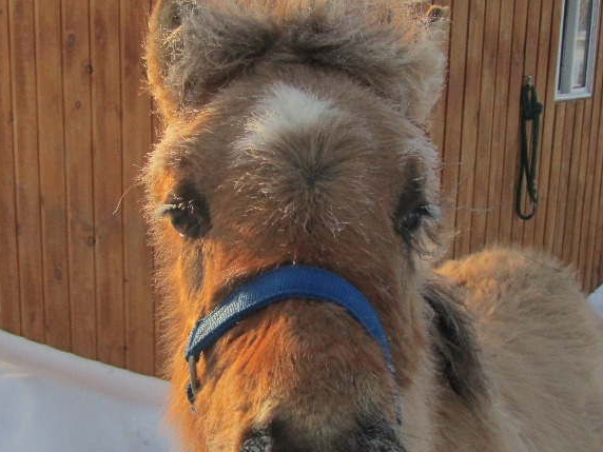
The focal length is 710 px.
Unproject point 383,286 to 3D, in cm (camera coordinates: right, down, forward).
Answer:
(15, 11, 128)

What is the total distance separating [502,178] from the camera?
5.43 m

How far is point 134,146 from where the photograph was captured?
4.36 metres

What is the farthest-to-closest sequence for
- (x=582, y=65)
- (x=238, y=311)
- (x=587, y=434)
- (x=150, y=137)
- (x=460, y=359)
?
(x=582, y=65) > (x=150, y=137) > (x=587, y=434) > (x=460, y=359) > (x=238, y=311)

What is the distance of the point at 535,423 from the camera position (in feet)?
7.22

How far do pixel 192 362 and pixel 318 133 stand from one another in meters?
0.48

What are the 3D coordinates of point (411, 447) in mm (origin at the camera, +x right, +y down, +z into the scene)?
(218, 439, 1415)

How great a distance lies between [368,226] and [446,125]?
11.3ft

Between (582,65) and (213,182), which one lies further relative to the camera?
(582,65)

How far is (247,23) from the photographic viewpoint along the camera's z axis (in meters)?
1.62

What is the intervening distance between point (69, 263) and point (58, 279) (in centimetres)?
15

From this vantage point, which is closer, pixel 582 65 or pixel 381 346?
pixel 381 346

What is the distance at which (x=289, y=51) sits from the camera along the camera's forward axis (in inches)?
63.8

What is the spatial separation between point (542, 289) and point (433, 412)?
5.57ft

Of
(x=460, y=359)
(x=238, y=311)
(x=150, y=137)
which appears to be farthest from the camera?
(x=150, y=137)

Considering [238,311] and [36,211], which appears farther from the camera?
[36,211]

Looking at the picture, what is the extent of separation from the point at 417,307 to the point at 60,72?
3713 millimetres

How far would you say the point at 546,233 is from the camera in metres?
6.33

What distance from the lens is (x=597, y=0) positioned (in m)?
6.50

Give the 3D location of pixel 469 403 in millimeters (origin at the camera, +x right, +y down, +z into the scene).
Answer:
(409, 432, 1749)

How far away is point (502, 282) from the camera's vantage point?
3.10 meters

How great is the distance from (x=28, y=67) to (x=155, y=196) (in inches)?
138

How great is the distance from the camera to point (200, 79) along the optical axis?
165 centimetres
